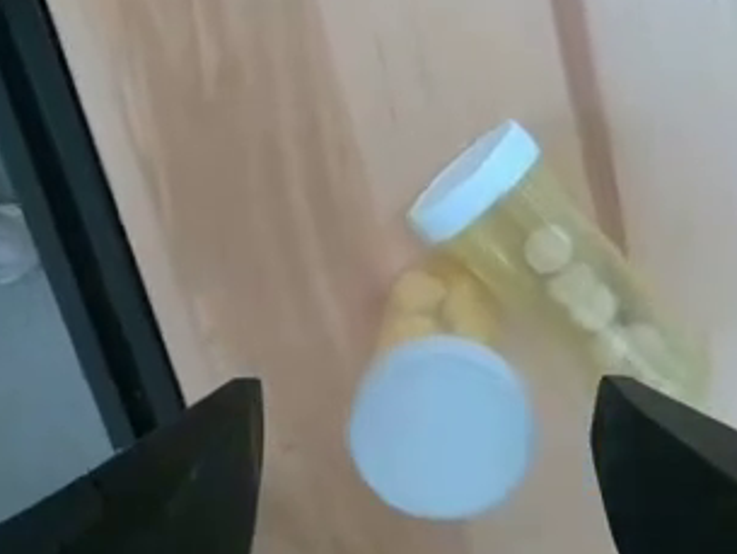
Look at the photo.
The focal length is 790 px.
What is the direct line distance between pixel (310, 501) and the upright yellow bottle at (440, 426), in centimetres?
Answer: About 9 cm.
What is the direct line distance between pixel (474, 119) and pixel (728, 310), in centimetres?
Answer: About 7 cm.
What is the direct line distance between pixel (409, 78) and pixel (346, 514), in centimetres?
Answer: About 10 cm.
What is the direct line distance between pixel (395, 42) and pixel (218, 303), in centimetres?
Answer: About 7 cm.
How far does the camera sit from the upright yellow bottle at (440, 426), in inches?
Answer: About 4 in.
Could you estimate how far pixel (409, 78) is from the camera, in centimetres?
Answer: About 16 cm.
